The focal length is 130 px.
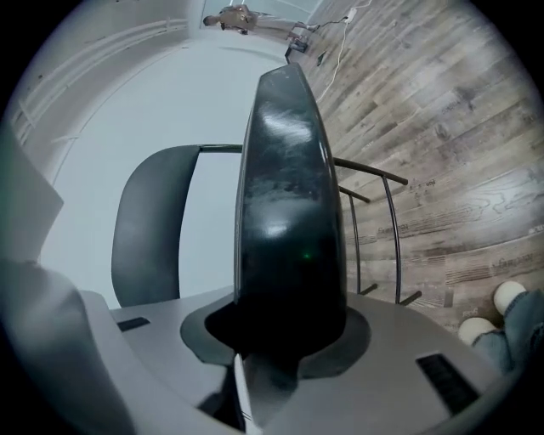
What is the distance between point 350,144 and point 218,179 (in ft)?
2.578

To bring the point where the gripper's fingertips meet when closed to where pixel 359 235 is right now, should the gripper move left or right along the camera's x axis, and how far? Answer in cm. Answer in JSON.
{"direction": "right", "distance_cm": 43.8}

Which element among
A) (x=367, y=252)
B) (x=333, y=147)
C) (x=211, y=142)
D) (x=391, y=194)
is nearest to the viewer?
(x=391, y=194)

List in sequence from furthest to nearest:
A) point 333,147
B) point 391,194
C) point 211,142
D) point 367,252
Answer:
1. point 333,147
2. point 211,142
3. point 367,252
4. point 391,194

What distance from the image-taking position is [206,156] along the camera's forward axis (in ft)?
1.976

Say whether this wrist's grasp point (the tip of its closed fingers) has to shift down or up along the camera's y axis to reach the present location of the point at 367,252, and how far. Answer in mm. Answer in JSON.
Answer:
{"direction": "down", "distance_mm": 117}

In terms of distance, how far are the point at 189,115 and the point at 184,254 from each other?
0.857 m

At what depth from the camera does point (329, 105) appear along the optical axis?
0.787m

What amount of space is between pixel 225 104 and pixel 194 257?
1055mm

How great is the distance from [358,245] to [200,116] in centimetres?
121.0

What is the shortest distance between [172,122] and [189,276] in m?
0.897

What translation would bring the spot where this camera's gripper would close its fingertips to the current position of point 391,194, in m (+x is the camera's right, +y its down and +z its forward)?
(0.513, -0.153, 0.330)

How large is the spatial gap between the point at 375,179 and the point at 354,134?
32.3 centimetres

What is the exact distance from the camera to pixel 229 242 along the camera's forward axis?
0.538 m

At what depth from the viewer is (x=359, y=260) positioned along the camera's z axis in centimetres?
55.4

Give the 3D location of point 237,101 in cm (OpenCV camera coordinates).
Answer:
(-29.0, -91.5, 78.7)

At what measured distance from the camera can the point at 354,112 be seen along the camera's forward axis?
0.590 m

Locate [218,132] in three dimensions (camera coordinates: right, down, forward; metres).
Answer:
(-0.337, -0.513, 0.662)

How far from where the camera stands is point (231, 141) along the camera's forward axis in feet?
2.215

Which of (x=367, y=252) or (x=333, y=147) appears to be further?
(x=333, y=147)

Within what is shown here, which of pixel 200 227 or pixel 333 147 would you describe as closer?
pixel 200 227

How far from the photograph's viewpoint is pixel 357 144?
60.0 cm

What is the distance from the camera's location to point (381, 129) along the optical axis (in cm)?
45.2

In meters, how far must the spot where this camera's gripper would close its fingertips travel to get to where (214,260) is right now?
0.481

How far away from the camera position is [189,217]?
50.6 centimetres

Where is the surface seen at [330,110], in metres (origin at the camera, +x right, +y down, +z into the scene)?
(0.437, -0.834, 0.785)
